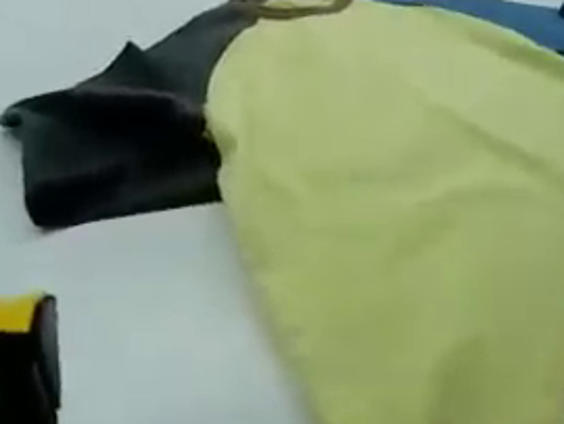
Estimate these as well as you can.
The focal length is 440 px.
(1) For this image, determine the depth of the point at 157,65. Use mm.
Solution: 334 millimetres
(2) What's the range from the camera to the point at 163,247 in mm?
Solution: 222 millimetres
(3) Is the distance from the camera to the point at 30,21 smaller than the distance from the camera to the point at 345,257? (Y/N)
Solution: N
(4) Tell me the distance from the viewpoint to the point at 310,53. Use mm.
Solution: 347 millimetres
